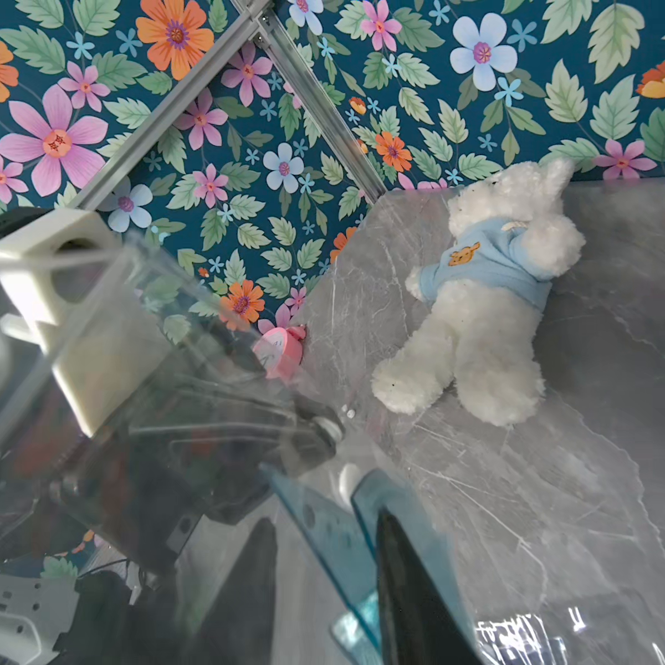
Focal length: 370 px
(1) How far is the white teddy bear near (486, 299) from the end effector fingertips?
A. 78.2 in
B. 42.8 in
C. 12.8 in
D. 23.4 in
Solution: C
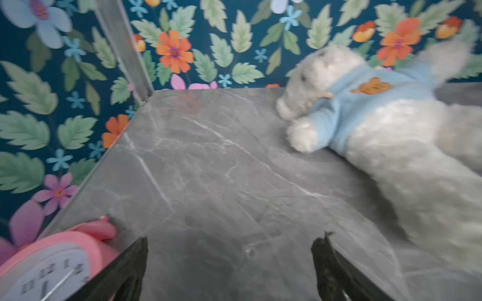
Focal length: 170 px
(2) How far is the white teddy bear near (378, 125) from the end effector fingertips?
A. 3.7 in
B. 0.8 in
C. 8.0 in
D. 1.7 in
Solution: C
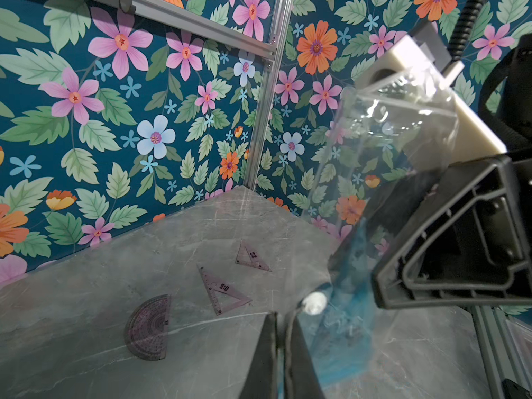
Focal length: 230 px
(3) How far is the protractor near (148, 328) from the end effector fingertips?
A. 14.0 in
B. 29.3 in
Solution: A
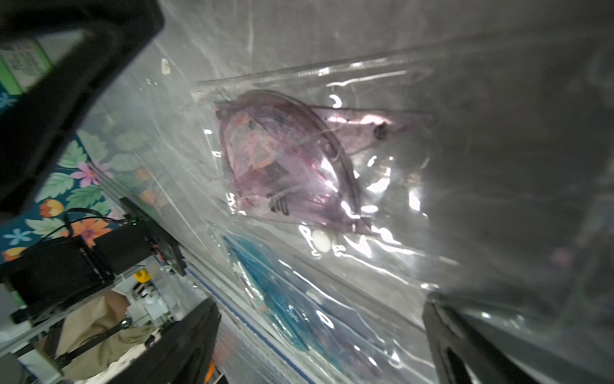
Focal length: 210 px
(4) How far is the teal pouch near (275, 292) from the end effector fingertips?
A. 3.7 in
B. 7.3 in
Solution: A
